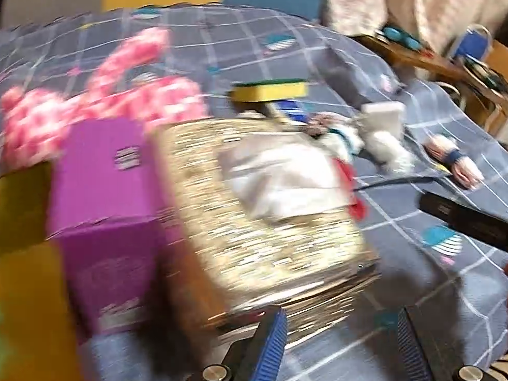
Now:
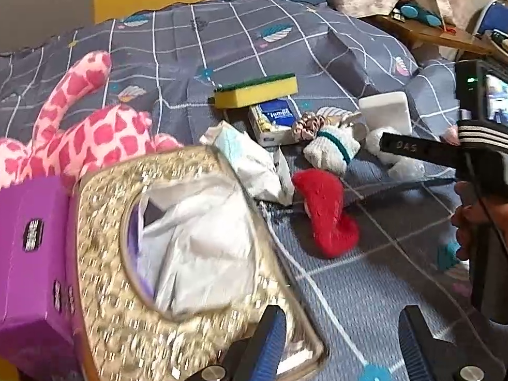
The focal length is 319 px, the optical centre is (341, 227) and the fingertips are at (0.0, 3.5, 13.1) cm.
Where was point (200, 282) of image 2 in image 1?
[297, 202]
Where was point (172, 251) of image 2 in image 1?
[265, 183]
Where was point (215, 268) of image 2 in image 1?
[309, 194]
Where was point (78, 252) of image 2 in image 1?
[172, 178]
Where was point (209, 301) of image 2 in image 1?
[308, 212]
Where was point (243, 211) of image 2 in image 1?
[324, 159]
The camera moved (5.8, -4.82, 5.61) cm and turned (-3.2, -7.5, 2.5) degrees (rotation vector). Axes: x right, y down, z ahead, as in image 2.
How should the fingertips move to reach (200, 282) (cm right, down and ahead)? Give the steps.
Match in image 1: (297, 202)
Lens distortion: too large to triangulate
Depth by eye ≈ 12.8 cm
Right of the camera ≈ -6.1 cm
Down from the camera ≈ 2.4 cm
Offset = (right, down, depth) - fingertips = (-6.1, 2.4, 12.8) - (0.0, 3.5, 13.1) = (-6.1, -1.1, -0.3) cm
Between the fingers? no
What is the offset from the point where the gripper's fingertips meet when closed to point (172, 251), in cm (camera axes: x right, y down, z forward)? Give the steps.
Match in image 1: (265, 183)
Lens distortion: too large to triangulate
Depth by eye ≈ 13.3 cm
Right of the camera ≈ -7.8 cm
Down from the camera ≈ 1.1 cm
Offset = (right, down, depth) - fingertips = (-7.8, 1.1, 13.3) - (0.0, 3.5, 13.1) = (-7.8, -2.4, 0.2) cm
Between the fingers? no
